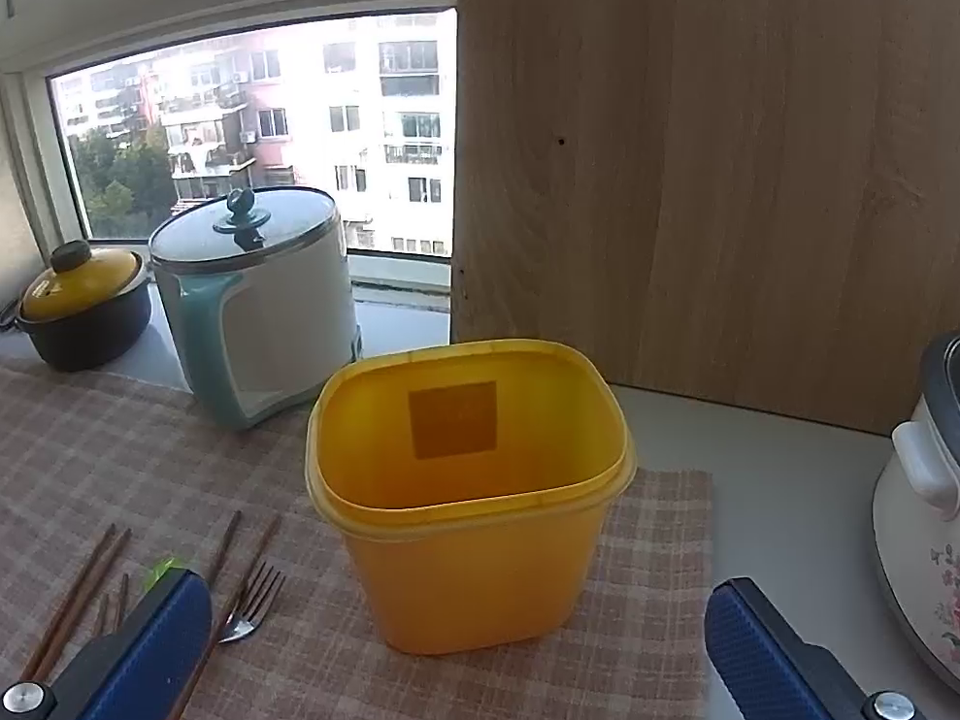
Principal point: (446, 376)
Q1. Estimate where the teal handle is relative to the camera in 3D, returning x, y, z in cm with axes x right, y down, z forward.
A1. (-18.7, -6.7, 39.4)

